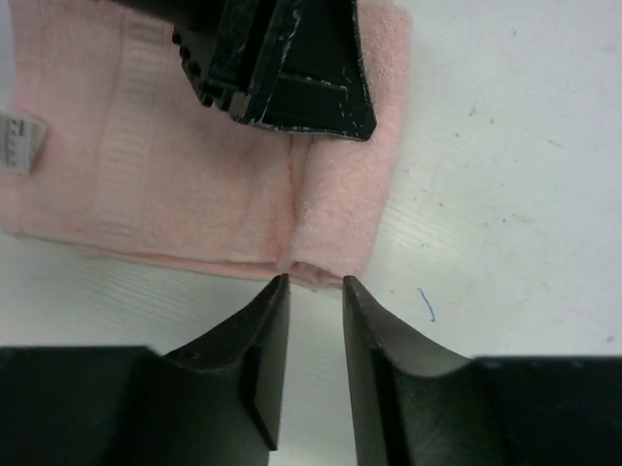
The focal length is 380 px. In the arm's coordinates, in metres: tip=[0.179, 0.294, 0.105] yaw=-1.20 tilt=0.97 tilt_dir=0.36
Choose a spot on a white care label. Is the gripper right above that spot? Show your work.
White care label: pixel (22, 133)
Spot straight below the gripper: (312, 281)
Gap right in the picture ≈ -0.160 m
Gap up in the picture ≈ 0.080 m
Picture right, in the arm's axes = (cos(yaw), sin(yaw)) = (cos(-1.20), sin(-1.20)) = (0.362, -0.932)
Picture up, in the arm's axes = (-sin(yaw), cos(yaw)) = (0.932, 0.362)
Move = gap right × picture right + gap up × picture up = -0.160 × (0.362, -0.932) + 0.080 × (0.932, 0.362) = (0.017, 0.178) m
Target = tip + move = (0.179, 0.294) + (0.017, 0.178) = (0.196, 0.472) m
Length of the move = √(0.017² + 0.178²) = 0.179 m
Lined up (within 0.02 m)? 0.179 ≥ 0.02, so no
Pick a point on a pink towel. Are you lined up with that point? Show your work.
Pink towel: pixel (146, 175)
Spot straight below the gripper: (312, 281)
Gap right in the picture ≈ -0.099 m
Gap up in the picture ≈ 0.062 m
Picture right, in the arm's axes = (cos(yaw), sin(yaw)) = (cos(-1.20), sin(-1.20)) = (0.362, -0.932)
Picture up, in the arm's axes = (-sin(yaw), cos(yaw)) = (0.932, 0.362)
Move = gap right × picture right + gap up × picture up = -0.099 × (0.362, -0.932) + 0.062 × (0.932, 0.362) = (0.022, 0.115) m
Target = tip + move = (0.179, 0.294) + (0.022, 0.115) = (0.201, 0.409) m
Length of the move = √(0.022² + 0.115²) = 0.117 m
Lined up (within 0.02 m)? 0.117 ≥ 0.02, so no
